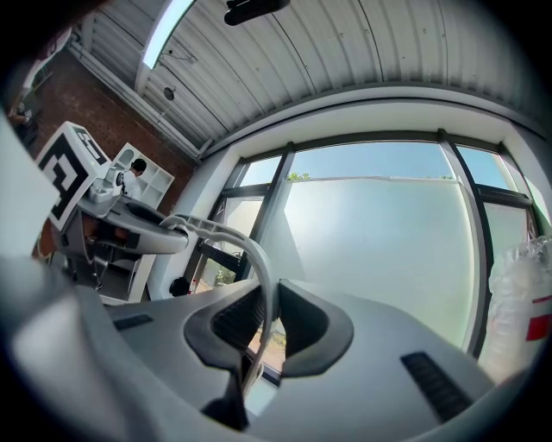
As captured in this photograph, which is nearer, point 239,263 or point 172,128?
point 239,263

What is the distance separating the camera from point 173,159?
6.453ft

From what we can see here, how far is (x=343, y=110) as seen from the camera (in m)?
0.910

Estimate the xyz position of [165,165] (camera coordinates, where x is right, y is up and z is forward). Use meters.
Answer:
(-2.012, 0.954, 1.854)

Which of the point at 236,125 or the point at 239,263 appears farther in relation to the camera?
the point at 236,125

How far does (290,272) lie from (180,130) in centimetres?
314.8

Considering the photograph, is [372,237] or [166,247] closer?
[166,247]

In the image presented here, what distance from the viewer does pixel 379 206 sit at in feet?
2.478

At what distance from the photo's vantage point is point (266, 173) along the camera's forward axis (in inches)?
64.87

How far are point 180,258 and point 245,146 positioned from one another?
5.715 ft

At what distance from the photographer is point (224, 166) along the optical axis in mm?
1771

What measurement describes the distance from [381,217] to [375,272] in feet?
1.186

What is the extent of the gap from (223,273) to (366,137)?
2000 mm

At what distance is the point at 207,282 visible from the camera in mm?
1297

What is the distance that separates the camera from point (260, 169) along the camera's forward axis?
1.759 meters

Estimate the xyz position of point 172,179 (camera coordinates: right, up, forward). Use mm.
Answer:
(-1729, 629, 1793)

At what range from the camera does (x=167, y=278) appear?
1174mm

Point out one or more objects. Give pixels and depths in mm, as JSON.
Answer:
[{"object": "handle", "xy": [264, 274], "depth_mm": 90}]
